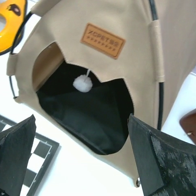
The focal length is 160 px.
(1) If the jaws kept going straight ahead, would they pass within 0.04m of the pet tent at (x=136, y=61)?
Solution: no
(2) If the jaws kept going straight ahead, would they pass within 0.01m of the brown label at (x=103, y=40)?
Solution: no
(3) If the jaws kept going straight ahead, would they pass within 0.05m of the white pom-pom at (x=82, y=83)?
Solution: no
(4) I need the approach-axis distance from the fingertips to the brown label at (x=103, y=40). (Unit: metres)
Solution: 0.140
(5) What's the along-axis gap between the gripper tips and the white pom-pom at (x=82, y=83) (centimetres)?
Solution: 17.6
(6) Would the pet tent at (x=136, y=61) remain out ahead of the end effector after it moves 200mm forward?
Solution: no
